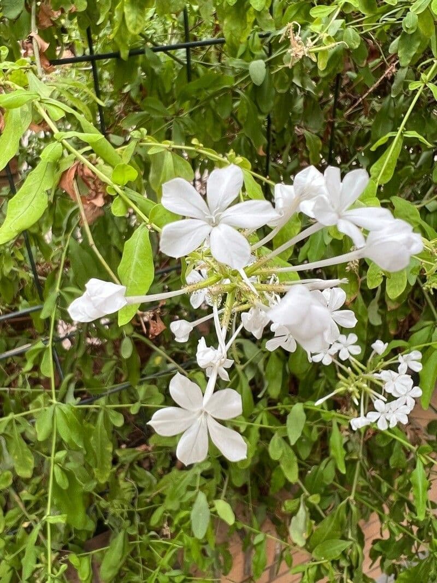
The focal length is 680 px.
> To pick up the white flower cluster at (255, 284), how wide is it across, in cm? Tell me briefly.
Best guess: 8 cm.
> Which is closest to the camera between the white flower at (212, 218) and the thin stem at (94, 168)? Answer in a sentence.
The white flower is closer to the camera.
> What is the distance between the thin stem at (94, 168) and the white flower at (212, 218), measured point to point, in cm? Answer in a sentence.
It's about 5 cm.
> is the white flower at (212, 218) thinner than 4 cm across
Yes.
